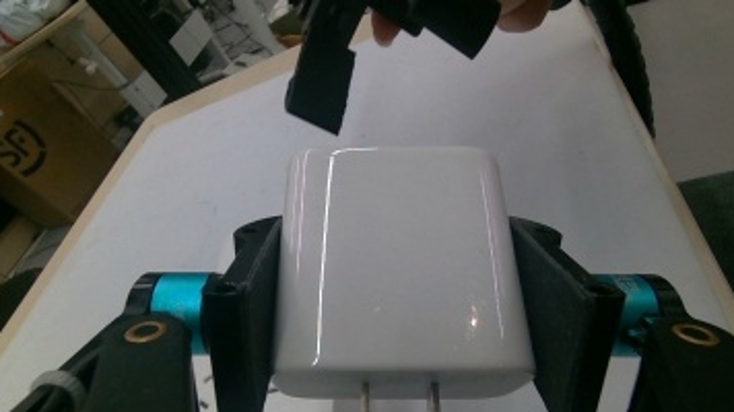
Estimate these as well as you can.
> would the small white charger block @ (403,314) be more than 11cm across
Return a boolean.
False
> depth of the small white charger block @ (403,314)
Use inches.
3.4in
